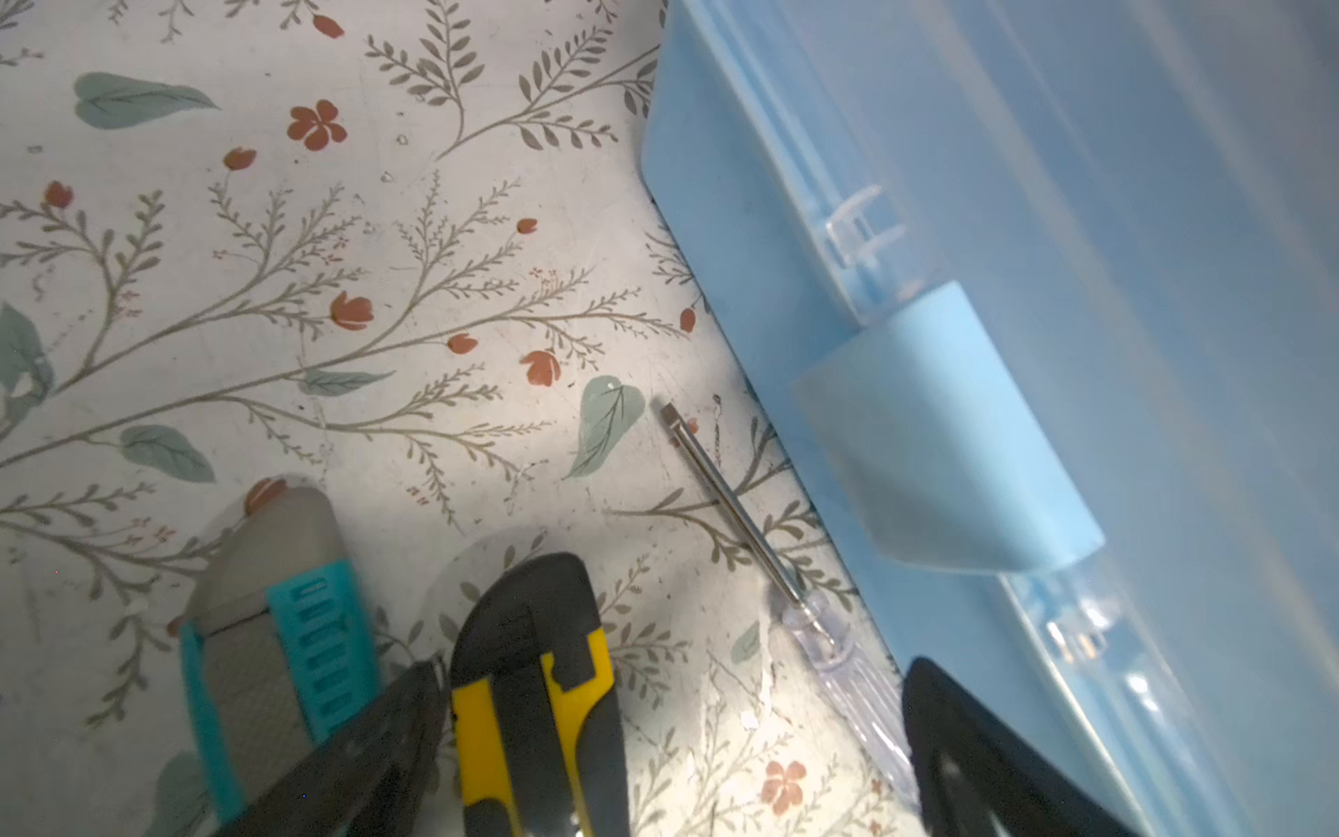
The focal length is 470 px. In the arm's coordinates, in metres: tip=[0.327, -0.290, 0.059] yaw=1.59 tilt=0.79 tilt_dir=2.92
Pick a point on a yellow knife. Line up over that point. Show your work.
Yellow knife: at (535, 723)
Spot straight below the gripper: (630, 653)
Offset right in the picture ≈ -0.025 m
Offset up in the picture ≈ -0.011 m
Picture right, in the arm's axes = (cos(yaw), sin(yaw)) = (cos(1.59), sin(1.59)) = (-0.019, 1.000)
Picture up, in the arm's axes = (-sin(yaw), cos(yaw)) = (-1.000, -0.019)
Move = offset right × picture right + offset up × picture up = -0.025 × (-0.019, 1.000) + (-0.011) × (-1.000, -0.019) = (0.011, -0.025) m
Goal = tip + move = (0.327, -0.290) + (0.011, -0.025) = (0.338, -0.315) m
Length of the move = √(0.011² + (-0.025)²) = 0.027 m
Lined up to begin with (within 0.02 m)? 0.027 ≥ 0.02, so no
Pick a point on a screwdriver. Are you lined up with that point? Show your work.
Screwdriver: at (730, 507)
Spot straight below the gripper: (630, 653)
Offset right in the picture ≈ 0.031 m
Offset up in the picture ≈ 0.039 m
Picture right, in the arm's axes = (cos(yaw), sin(yaw)) = (cos(1.59), sin(1.59)) = (-0.019, 1.000)
Picture up, in the arm's axes = (-sin(yaw), cos(yaw)) = (-1.000, -0.019)
Move = offset right × picture right + offset up × picture up = 0.031 × (-0.019, 1.000) + 0.039 × (-1.000, -0.019) = (-0.040, 0.030) m
Goal = tip + move = (0.327, -0.290) + (-0.040, 0.030) = (0.287, -0.260) m
Length of the move = √((-0.040)² + 0.030²) = 0.050 m
Lined up (within 0.02 m)? 0.050 ≥ 0.02, so no
